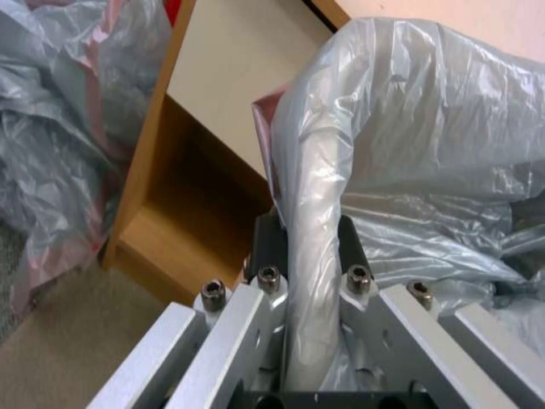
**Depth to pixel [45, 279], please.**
11.2 inches

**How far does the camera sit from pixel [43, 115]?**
13.5 inches

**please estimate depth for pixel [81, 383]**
13.3 inches

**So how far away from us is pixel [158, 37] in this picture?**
17.5 inches

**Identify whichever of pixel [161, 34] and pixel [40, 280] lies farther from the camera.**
Pixel [161, 34]

